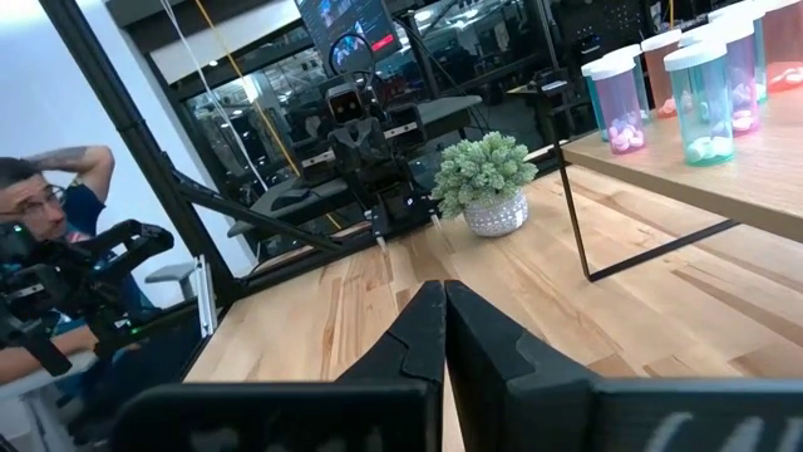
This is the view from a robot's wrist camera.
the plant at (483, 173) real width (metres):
0.09
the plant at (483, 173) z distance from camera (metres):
0.54
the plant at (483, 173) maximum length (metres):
0.13
